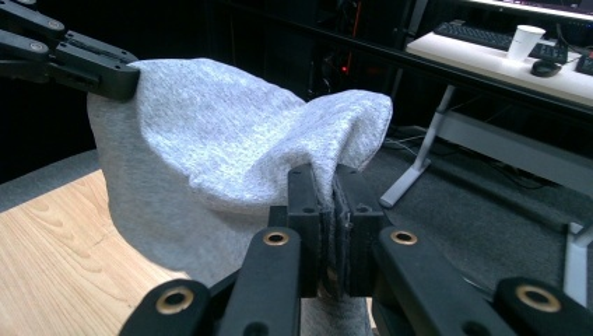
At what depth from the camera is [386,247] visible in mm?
67

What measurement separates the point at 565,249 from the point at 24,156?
2.365m

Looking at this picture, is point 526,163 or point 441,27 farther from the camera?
point 526,163

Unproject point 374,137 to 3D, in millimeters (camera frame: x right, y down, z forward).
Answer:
(38, -15, 150)

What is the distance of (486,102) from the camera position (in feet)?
5.126

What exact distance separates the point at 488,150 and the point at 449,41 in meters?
0.623

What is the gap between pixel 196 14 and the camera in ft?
4.526

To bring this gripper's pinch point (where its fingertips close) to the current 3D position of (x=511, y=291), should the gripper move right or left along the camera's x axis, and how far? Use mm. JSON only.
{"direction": "right", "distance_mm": 30}

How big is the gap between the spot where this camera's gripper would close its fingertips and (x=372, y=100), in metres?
0.067

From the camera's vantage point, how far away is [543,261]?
128.7cm

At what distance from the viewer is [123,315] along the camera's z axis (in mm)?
367

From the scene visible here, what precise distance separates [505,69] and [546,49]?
0.909 ft

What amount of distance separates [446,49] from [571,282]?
1.025 metres

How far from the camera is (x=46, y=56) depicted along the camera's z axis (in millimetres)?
157

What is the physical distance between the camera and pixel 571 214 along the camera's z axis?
1526 mm

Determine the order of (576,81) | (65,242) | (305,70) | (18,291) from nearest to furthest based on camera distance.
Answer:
(18,291) < (65,242) < (576,81) < (305,70)

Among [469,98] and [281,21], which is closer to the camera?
[281,21]

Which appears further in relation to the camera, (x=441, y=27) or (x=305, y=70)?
(x=305, y=70)

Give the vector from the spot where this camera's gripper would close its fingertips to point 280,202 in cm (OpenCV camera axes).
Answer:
(-1.6, 0.9, 2.2)

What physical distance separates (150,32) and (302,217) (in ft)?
4.748

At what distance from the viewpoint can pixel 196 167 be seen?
183 millimetres

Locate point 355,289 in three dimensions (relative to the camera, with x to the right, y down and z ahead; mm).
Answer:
(16, 33, 83)

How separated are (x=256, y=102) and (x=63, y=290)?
374 mm

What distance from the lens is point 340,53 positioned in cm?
185.7

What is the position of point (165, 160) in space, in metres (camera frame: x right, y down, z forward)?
(-0.080, -0.005, 0.187)

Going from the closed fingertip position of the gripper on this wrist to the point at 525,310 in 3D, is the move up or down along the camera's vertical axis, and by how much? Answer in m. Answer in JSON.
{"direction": "down", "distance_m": 0.017}

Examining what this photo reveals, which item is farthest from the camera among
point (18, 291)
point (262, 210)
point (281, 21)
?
point (281, 21)
